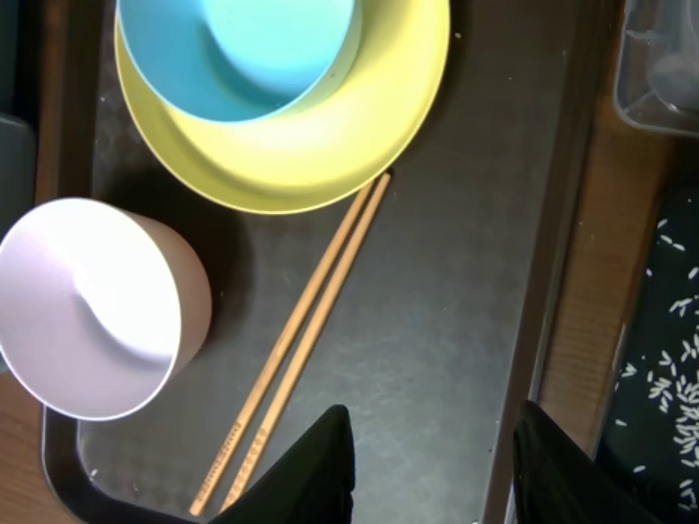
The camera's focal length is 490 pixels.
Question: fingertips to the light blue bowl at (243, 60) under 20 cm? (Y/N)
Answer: N

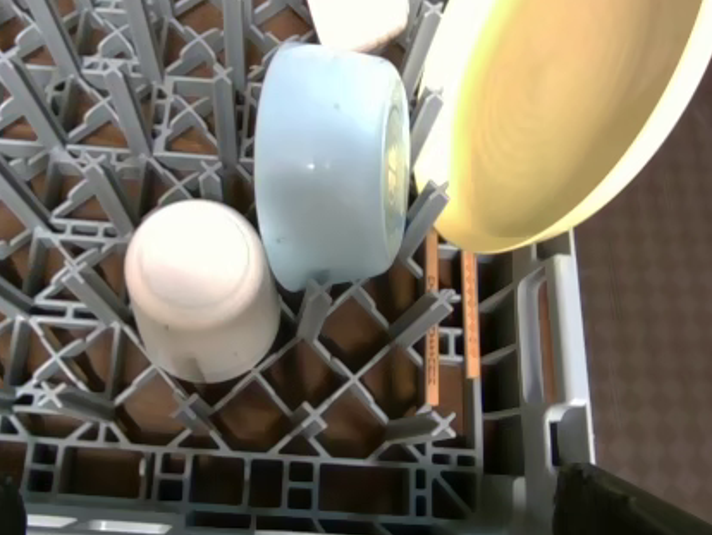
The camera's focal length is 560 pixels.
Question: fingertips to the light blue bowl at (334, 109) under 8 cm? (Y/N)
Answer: N

